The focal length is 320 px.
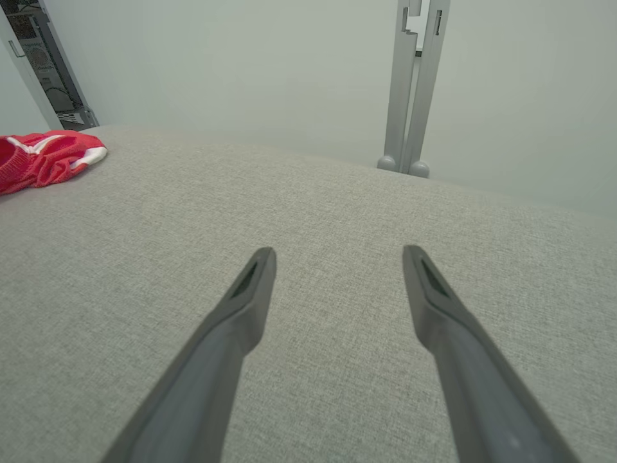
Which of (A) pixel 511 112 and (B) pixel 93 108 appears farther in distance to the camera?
(B) pixel 93 108

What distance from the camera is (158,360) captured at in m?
0.191

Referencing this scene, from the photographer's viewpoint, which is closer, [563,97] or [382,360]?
[382,360]

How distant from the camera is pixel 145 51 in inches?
31.47

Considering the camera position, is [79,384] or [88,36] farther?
[88,36]

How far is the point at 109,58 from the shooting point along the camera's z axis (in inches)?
34.26

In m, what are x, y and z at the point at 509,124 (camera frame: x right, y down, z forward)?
(0.343, -0.182, 0.515)

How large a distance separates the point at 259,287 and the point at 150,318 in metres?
0.160

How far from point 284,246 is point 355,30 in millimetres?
477

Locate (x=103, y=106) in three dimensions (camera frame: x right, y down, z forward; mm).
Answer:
(-633, -388, 1001)

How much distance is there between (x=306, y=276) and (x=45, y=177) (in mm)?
330

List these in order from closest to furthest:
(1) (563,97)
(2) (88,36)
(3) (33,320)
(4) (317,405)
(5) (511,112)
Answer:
(4) (317,405)
(3) (33,320)
(1) (563,97)
(5) (511,112)
(2) (88,36)

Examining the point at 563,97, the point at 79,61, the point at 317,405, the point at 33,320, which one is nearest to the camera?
the point at 317,405

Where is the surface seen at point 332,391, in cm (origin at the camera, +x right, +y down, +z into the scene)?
(1.3, 8.6, 17.0)

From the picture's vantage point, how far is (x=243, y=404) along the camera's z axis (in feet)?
0.554

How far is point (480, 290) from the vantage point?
215 mm

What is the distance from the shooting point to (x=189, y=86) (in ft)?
2.623

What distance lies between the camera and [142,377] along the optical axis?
184 mm

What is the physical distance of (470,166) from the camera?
23.20 inches

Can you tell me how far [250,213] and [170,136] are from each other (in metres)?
0.264

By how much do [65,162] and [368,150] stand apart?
515mm

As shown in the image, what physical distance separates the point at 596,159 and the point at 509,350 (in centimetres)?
49.7

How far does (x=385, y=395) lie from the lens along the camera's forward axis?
166mm
